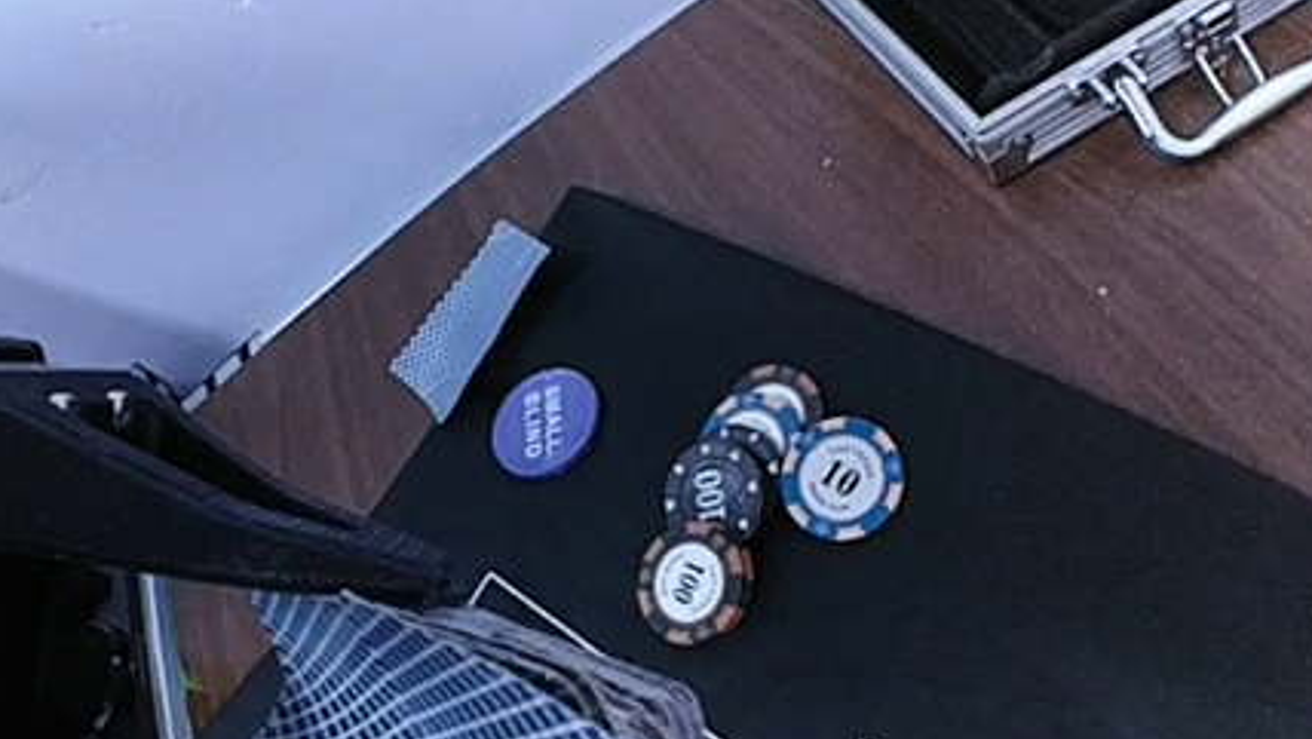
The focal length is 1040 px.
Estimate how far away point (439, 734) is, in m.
0.14
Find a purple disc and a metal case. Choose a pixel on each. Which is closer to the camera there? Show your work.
Purple disc: pixel (547, 418), depth ≈ 40.1 cm
Metal case: pixel (1203, 29), depth ≈ 31.3 cm
Comparison: 31.3 < 40.1
Closer to the camera: metal case
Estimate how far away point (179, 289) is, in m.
0.58
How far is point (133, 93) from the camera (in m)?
0.49
